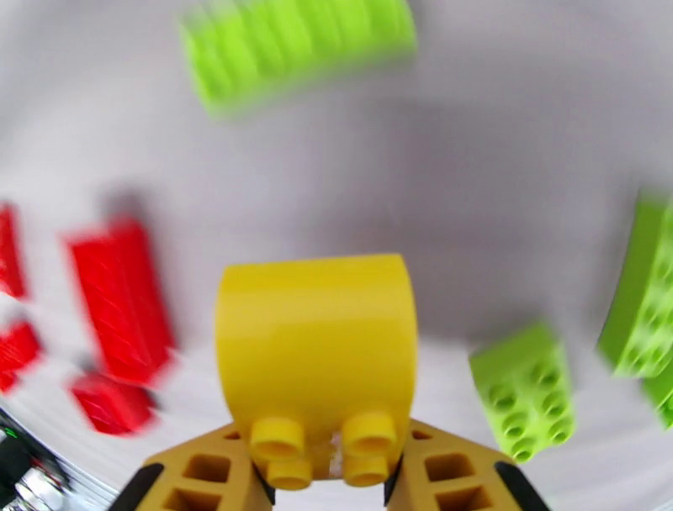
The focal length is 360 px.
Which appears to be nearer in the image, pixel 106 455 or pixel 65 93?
pixel 65 93

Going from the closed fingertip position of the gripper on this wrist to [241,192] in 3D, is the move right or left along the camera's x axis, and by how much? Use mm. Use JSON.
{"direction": "left", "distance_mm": 33}

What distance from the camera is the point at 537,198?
0.316 ft

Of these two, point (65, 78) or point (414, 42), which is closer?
point (414, 42)

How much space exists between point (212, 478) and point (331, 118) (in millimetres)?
105

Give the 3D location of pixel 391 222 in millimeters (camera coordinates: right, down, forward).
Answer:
(17, -11, 108)

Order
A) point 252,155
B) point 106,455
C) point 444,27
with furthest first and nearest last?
point 106,455, point 252,155, point 444,27

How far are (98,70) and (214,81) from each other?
0.270 ft

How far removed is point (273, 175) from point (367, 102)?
37 mm

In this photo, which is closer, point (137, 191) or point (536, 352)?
point (536, 352)

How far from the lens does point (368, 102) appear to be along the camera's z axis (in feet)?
0.322

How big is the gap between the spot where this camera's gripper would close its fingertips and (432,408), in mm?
51

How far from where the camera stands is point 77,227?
133 millimetres

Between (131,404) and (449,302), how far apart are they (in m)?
0.150

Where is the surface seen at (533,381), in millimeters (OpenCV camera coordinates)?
(62, 38, 91)

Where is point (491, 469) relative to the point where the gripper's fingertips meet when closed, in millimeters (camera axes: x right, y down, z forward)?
(31, -5, -32)

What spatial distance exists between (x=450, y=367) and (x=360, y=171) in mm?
75

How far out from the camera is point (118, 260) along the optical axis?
107 millimetres

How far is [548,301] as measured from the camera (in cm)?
10.4

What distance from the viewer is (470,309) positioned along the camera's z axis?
111mm

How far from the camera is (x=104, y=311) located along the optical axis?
11.4cm

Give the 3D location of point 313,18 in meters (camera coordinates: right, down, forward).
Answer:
(-0.005, -0.061, 0.074)

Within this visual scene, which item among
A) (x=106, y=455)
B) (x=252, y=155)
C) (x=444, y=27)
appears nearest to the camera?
(x=444, y=27)

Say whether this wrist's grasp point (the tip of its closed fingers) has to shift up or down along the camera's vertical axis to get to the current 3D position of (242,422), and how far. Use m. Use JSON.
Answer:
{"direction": "up", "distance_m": 0.021}

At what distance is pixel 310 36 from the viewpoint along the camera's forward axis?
2.98 inches

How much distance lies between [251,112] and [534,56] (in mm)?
94

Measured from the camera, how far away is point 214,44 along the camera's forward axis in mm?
80
